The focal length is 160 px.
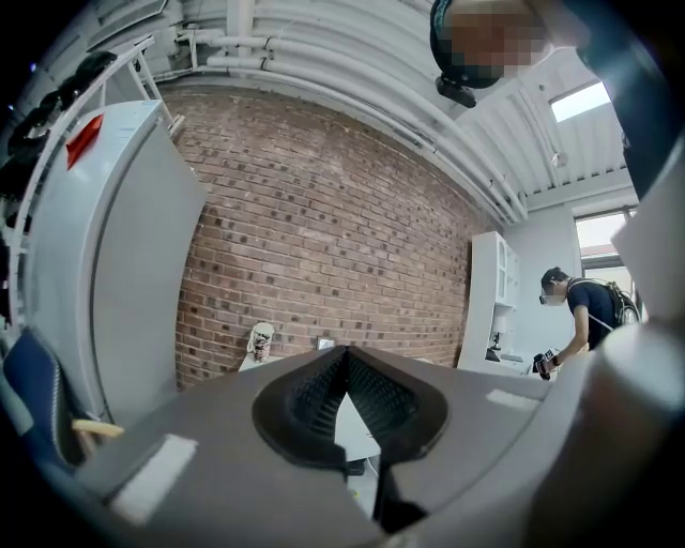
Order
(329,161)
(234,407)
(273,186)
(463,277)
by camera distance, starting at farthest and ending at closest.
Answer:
(463,277)
(329,161)
(273,186)
(234,407)

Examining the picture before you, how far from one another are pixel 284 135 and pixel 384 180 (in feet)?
2.42

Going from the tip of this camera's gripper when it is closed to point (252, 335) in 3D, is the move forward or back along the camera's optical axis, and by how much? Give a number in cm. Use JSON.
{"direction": "forward", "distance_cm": 53.2}

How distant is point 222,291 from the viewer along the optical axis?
27.02 inches

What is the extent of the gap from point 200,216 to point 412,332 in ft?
4.88

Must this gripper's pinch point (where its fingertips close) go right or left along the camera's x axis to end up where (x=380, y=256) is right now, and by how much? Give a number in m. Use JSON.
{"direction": "right", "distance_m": 0.220}

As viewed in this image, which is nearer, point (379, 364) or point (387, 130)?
point (379, 364)

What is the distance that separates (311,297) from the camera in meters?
0.84

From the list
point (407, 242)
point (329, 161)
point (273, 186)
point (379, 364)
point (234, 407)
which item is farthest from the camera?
point (407, 242)

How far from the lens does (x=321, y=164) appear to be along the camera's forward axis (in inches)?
35.15

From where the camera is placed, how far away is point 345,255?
921mm

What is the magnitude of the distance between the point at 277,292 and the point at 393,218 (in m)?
0.86

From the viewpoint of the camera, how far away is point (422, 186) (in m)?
1.20

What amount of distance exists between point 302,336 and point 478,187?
2185 millimetres

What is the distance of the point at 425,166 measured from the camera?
4.092ft

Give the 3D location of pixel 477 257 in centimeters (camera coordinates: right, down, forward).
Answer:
(124.4, -13.0, 126.2)

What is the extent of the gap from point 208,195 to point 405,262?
1.25 meters

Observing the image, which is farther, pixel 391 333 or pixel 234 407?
pixel 391 333

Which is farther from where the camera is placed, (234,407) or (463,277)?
(463,277)

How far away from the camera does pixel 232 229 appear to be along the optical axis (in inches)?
28.11

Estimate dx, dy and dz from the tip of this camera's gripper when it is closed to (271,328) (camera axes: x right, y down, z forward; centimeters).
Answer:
(-34.3, 20.8, 58.0)

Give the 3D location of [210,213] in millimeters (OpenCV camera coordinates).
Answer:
(-688, -298, 671)

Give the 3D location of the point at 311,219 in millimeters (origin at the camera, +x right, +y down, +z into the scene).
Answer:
(-176, -283, 861)

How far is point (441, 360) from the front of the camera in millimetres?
1194

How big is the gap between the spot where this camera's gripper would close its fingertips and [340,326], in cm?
82.7

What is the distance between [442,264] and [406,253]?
0.41 metres

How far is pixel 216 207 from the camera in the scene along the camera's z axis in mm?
683
